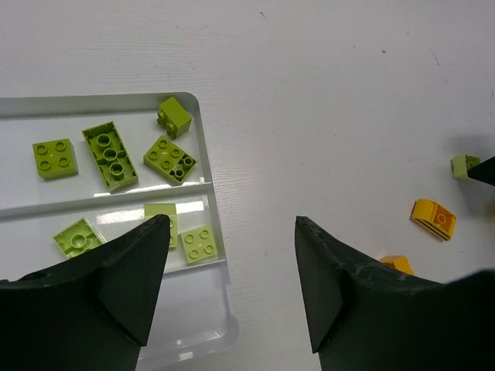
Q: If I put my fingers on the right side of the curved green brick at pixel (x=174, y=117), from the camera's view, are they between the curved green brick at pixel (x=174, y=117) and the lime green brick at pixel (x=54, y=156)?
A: no
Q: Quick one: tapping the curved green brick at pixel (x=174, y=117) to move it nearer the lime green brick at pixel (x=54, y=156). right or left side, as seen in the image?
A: right
